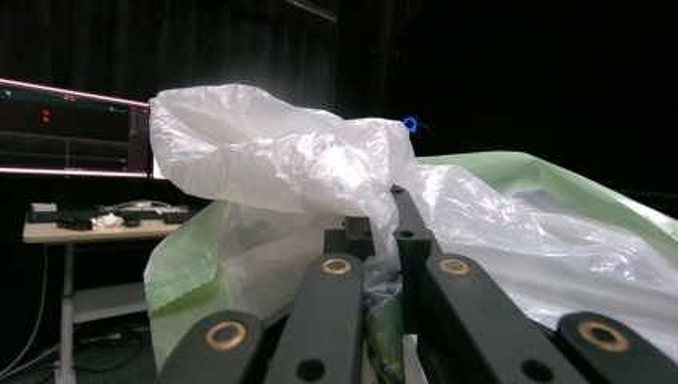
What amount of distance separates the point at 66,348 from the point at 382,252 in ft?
6.167

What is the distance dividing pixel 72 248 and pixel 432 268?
1787mm

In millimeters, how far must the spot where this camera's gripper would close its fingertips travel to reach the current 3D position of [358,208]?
19

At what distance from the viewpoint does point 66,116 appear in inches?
54.77

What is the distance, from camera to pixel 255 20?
2.104 meters

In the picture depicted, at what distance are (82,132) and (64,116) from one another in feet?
0.267

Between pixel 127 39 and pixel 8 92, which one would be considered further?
pixel 127 39

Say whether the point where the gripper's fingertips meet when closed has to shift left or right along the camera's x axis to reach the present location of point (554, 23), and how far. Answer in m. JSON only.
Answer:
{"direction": "right", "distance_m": 0.616}

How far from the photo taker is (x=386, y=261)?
86mm

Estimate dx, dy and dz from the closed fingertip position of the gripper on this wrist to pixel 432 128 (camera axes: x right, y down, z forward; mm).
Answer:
(355, -260, 1249)

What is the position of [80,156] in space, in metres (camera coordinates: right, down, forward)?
(-1.081, -0.155, 1.437)

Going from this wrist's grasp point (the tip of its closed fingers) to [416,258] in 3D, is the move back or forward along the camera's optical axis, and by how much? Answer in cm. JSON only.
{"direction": "back", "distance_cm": 3.1}

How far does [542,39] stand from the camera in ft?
3.373

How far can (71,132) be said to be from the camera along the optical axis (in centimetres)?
140.6

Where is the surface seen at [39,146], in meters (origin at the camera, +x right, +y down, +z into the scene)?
(-1.174, -0.182, 1.345)

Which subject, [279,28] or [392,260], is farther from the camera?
[279,28]

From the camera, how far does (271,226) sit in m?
0.135

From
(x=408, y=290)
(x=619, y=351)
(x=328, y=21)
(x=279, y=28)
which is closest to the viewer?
(x=619, y=351)

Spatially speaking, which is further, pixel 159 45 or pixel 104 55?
pixel 159 45

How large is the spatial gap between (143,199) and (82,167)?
0.363 m

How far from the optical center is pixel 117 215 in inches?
53.91

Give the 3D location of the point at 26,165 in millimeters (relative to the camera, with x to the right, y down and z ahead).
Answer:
(-1208, -106, 1329)

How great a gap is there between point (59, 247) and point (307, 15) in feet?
6.391

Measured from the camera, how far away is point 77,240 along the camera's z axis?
1148 millimetres

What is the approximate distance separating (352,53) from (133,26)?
1.136 metres

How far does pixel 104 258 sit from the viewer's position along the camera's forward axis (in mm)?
1683

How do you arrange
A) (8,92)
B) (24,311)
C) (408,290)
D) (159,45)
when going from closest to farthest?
(408,290)
(8,92)
(24,311)
(159,45)
